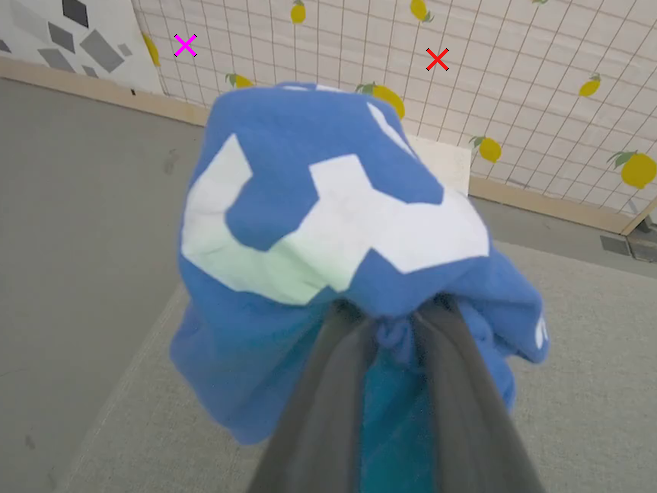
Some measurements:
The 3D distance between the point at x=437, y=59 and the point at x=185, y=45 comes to 0.561 m.
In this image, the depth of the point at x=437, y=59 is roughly 0.701 m.
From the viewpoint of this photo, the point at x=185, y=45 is 0.855 m away.
